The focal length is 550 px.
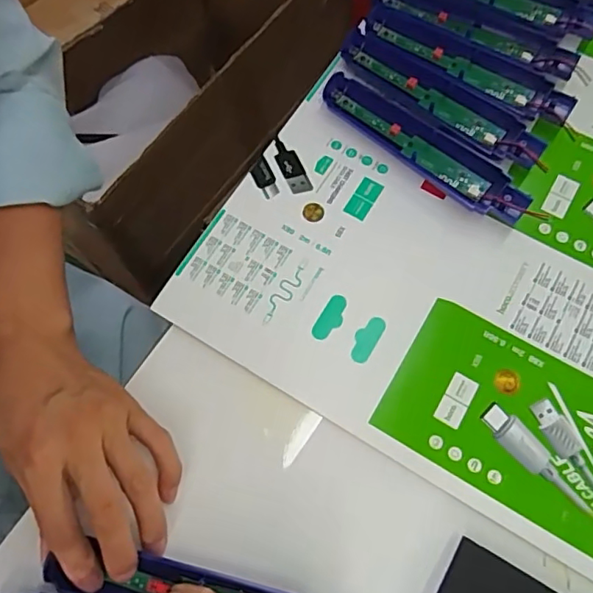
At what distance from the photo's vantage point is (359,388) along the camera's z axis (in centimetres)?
36.2

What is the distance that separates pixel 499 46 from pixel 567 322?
0.229 meters

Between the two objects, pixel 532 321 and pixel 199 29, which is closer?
pixel 532 321

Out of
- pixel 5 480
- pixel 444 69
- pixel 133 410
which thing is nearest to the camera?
pixel 133 410

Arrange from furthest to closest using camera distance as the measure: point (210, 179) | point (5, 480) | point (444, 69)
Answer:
1. point (210, 179)
2. point (444, 69)
3. point (5, 480)

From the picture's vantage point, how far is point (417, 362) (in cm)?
36.9

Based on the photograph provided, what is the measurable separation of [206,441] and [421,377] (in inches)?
5.86

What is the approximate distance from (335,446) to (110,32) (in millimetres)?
1275

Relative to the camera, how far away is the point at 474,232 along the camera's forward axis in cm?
40.5

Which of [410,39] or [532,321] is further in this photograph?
[410,39]

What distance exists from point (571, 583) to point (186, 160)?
2.179 ft

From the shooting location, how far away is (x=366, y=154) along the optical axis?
1.377 ft

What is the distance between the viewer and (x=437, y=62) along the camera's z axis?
44.1 cm

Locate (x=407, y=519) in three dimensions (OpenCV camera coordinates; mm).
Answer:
(69, 138, 339)

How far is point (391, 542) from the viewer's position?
13.22 inches

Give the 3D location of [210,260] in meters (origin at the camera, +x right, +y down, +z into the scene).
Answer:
(-0.061, -0.025, 0.388)

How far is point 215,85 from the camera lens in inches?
30.28

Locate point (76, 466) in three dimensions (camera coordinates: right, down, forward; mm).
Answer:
(-119, 92, 297)

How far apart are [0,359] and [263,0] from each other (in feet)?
3.164

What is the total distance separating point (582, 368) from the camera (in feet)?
1.213

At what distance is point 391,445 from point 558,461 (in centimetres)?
10.5

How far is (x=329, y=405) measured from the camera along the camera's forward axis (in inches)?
14.14

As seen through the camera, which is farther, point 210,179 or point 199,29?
point 199,29
